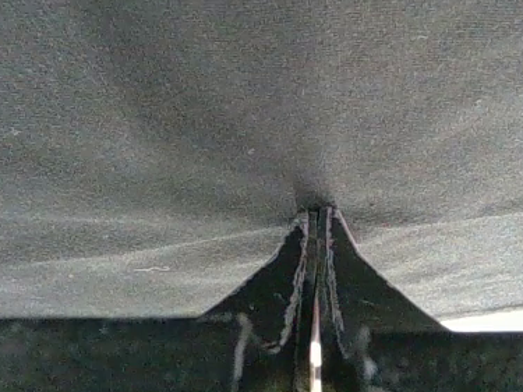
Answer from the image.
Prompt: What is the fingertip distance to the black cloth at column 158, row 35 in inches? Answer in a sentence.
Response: I estimate 3.1 inches.

